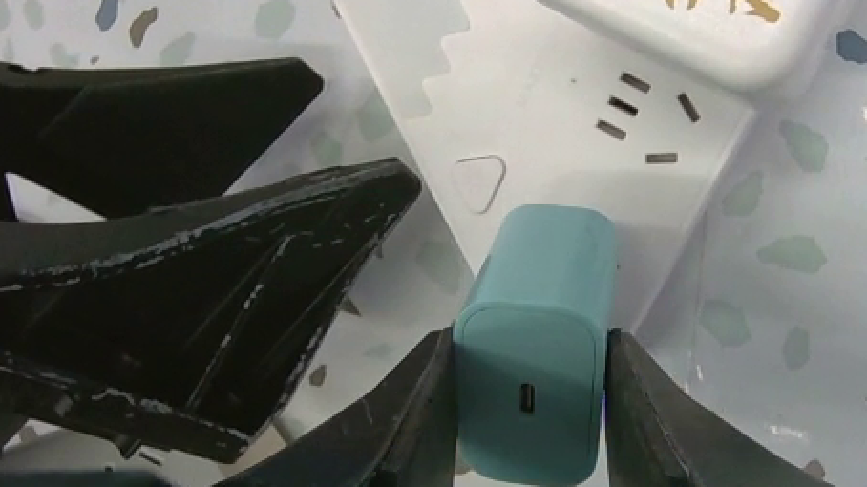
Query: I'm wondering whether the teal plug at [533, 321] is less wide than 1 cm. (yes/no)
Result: no
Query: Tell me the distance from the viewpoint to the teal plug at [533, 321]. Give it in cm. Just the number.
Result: 12.9
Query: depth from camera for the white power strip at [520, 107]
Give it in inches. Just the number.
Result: 7.5
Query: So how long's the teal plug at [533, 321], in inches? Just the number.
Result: 2.2
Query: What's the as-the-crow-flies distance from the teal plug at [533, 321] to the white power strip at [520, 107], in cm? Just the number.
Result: 7.8
